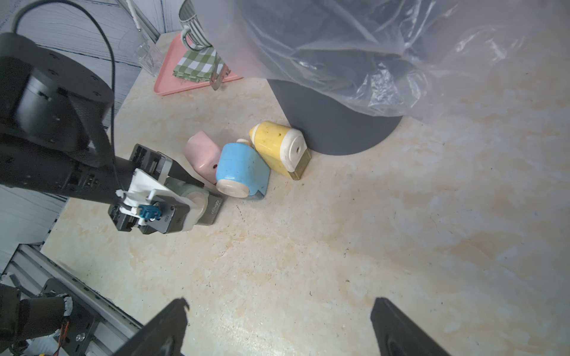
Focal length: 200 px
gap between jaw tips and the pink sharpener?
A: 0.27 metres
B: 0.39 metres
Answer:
A: 0.27 metres
